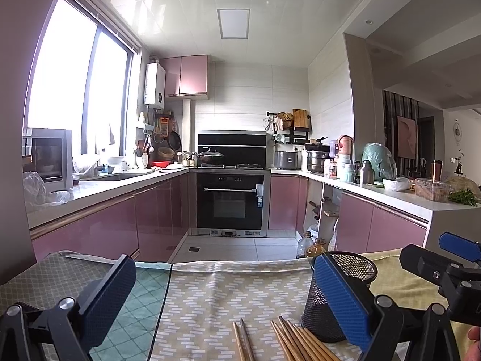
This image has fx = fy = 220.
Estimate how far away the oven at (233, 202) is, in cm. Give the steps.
True size ≈ 88.1 cm
Edges: (191, 201), (268, 203)
Apparent size = sqrt((268 - 191)^2 + (203 - 201)^2) = 77 px
Distance = focal length * true size / apparent size = 220 * 88.1 / 77 = 251.7 cm
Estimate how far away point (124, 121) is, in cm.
222.7
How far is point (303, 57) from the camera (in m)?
2.422
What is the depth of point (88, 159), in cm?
135.3
